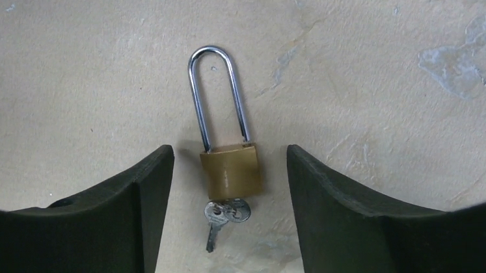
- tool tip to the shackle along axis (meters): 0.038
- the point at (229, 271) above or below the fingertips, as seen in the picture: below
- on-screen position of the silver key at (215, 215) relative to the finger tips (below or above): below
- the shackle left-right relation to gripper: left
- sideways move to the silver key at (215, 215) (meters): left 0.009
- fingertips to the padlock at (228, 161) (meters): 0.006
